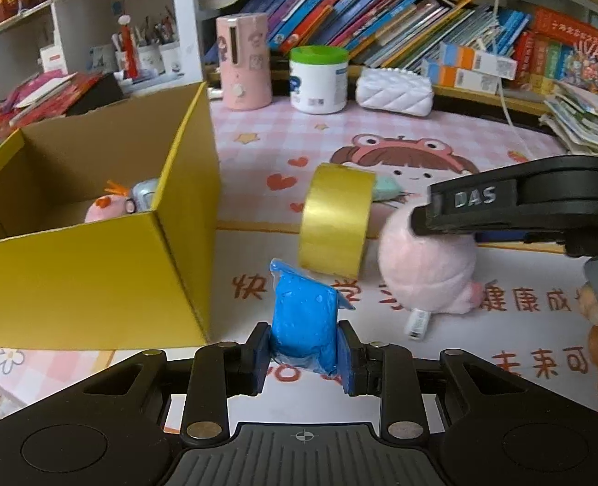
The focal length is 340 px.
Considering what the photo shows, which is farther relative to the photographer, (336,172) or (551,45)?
(551,45)

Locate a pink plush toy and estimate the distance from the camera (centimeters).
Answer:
(427, 272), 20.3 centimeters

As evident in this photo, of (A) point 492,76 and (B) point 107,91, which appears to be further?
(B) point 107,91

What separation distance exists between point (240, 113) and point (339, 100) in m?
0.164

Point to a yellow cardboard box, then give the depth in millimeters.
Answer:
(75, 279), 167 millimeters

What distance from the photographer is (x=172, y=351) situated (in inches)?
8.88

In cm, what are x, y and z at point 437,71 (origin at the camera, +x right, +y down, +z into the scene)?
(25.4, -31.6, 54.0)

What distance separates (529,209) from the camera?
0.087m

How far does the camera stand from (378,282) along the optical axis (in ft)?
0.889

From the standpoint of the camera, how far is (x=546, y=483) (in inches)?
1.41

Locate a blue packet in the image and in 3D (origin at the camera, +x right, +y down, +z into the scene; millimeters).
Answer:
[304,323], at (2, 32, 137)

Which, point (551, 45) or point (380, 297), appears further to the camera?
point (551, 45)

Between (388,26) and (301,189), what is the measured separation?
1.417ft

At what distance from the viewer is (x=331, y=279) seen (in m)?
0.274

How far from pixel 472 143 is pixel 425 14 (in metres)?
0.293

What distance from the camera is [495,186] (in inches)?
4.00

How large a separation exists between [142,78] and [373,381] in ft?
2.861

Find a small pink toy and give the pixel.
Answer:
[109,208]

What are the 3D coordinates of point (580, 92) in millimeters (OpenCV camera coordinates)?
(472, -256, 391)

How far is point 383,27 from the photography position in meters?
0.552

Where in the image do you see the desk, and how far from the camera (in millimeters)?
(397, 127), 492 millimeters

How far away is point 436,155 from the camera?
1.407 feet
